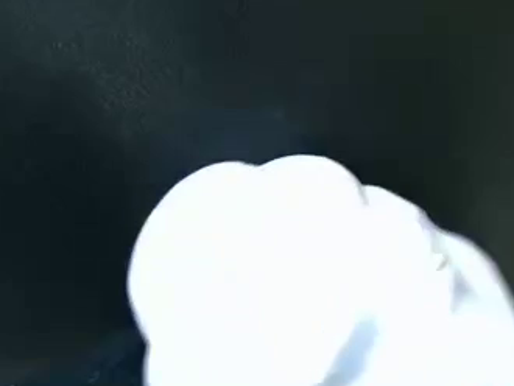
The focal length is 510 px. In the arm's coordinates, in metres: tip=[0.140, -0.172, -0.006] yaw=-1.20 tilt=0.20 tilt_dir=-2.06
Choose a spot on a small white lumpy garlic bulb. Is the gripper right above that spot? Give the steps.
Small white lumpy garlic bulb: at (330, 343)
Spot straight below the gripper: (345, 352)
Error right in the picture ≈ -0.007 m
Error up in the picture ≈ 0.018 m
Picture right, in the arm's axes = (cos(yaw), sin(yaw)) = (cos(-1.20), sin(-1.20)) = (0.362, -0.932)
Picture up, in the arm's axes = (-sin(yaw), cos(yaw)) = (0.932, 0.362)
Move = error right × picture right + error up × picture up = -0.007 × (0.362, -0.932) + 0.018 × (0.932, 0.362) = (0.014, 0.013) m
Goal = tip + move = (0.140, -0.172) + (0.014, 0.013) = (0.154, -0.159) m
Distance to move = √(0.014² + 0.013²) = 0.019 m
Lined up (within 0.02 m)? 0.019 < 0.02, so yes
